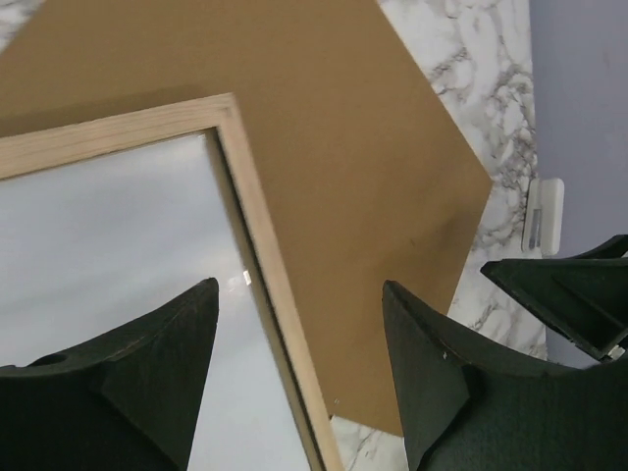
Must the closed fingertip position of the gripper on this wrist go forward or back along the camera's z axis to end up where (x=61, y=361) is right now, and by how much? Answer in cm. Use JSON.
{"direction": "back", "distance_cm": 7.6}

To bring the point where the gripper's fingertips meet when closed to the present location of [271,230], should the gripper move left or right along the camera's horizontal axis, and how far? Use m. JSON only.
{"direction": "left", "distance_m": 0.021}

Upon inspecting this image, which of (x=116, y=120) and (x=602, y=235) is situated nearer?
(x=116, y=120)

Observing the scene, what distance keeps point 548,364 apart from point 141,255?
19.6 centimetres

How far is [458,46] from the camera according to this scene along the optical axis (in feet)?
1.30

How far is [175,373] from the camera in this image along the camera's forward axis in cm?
10.4

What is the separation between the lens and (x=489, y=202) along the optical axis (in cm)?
46.8

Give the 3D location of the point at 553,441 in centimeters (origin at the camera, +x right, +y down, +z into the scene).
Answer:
(3.0, 2.5, 4.8)

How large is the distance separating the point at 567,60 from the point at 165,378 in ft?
2.03

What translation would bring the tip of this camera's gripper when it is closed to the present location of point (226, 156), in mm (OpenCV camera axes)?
(-44, -65, 63)

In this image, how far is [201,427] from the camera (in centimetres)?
24.2

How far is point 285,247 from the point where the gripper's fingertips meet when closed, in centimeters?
12.3

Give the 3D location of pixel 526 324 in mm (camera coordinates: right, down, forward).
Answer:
(316, 127, 577)

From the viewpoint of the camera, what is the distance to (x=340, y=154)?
0.30 metres

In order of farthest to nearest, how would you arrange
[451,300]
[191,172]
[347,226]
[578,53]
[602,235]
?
[602,235], [578,53], [451,300], [347,226], [191,172]

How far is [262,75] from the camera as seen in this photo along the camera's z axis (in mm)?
247

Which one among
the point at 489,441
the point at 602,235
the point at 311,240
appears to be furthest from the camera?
the point at 602,235

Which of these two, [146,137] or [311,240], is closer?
[146,137]

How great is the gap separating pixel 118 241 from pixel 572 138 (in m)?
0.58

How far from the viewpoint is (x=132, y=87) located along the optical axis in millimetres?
198

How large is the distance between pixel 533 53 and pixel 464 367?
23.84 inches

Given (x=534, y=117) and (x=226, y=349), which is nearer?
(x=226, y=349)

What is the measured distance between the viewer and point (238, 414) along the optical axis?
10.21 inches

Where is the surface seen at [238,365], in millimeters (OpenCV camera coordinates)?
(-52, 83, 255)

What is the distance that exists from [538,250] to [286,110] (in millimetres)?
458

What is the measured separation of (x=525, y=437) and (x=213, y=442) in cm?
24.1

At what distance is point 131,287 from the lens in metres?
0.21
